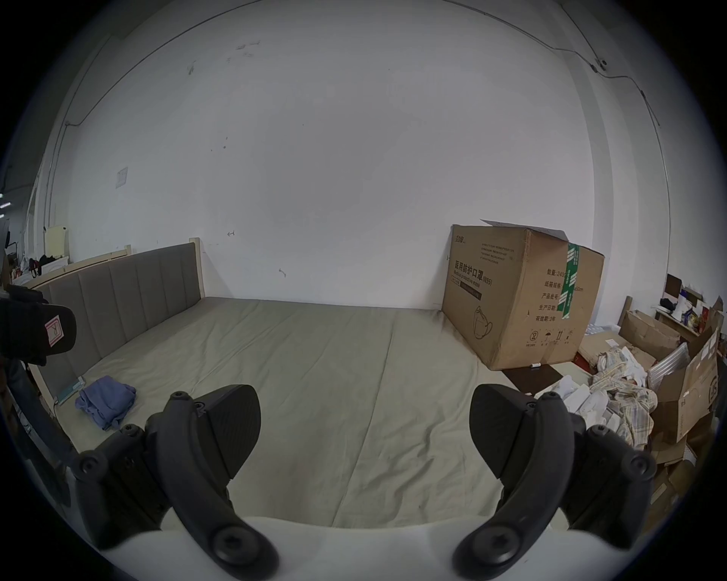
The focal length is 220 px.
The distance of the surface at x=422, y=335 from the surface at x=369, y=155 is about 0.928 m.
The surface at x=422, y=335 lies at roughly 0.890 m from the camera.
Measured from the camera, the surface at x=369, y=155 is 0.976 m away.
Measured from the camera, the surface at x=343, y=423 is 0.437 m away.
Of the two, the surface at x=202, y=212 and the surface at x=411, y=367, the one nearest the camera is the surface at x=411, y=367.
In this image, the depth of the surface at x=219, y=129 is roughly 0.874 m.
